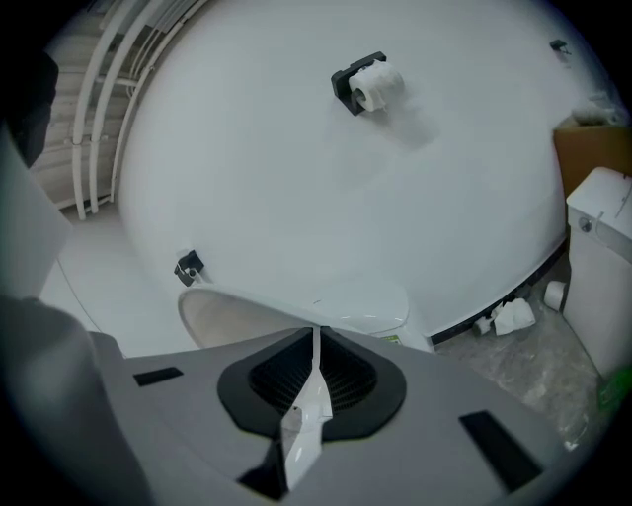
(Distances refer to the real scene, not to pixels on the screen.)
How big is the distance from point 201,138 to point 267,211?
1.517 feet

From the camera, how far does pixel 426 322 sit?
0.54 metres

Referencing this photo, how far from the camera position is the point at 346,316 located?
258mm

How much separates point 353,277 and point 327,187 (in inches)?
12.59

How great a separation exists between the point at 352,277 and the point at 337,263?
7.6cm

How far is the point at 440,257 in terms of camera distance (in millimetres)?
425

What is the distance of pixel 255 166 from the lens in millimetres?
450

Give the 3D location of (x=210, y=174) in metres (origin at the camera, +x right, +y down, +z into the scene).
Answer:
(-0.439, -0.332, 0.493)

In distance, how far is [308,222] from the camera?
0.49m

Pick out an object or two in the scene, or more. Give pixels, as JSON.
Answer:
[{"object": "paper roll", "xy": [374, 84]}]

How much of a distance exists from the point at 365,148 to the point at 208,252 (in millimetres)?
802

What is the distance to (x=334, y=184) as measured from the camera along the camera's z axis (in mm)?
423

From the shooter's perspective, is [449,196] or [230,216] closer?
[449,196]

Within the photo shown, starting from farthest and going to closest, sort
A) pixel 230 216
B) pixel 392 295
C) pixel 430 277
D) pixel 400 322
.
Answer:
1. pixel 230 216
2. pixel 430 277
3. pixel 392 295
4. pixel 400 322

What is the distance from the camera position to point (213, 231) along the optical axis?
59.7 cm

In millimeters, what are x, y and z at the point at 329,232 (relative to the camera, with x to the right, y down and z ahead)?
(39, -72, 485)

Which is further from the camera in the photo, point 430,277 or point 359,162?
point 430,277

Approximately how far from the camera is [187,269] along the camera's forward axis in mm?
638
